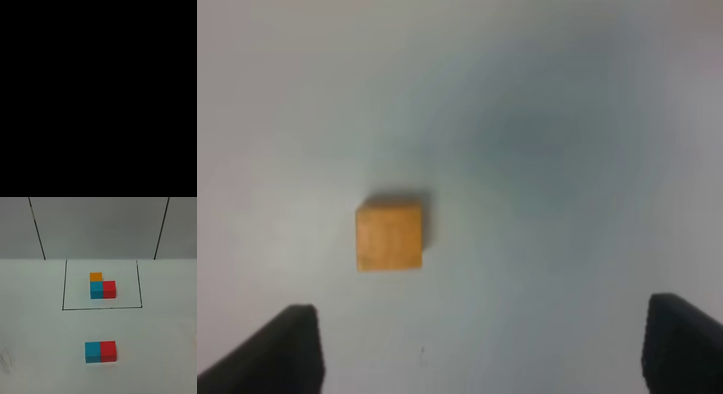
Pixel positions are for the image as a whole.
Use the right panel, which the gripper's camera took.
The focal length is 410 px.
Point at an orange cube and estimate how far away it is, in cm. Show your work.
Location: (389, 238)
Edges: (388, 205), (390, 270)
Size in the image = √((390 − 388)² + (270 − 205)²) = 65 px
Actual size ≈ 3.7 cm
Depth = focal length × actual size / size in the image = 410 × 3.7 / 65 = 23.3 cm
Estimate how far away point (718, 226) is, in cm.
25.4
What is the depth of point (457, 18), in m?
0.21
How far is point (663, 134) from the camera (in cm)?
23.8
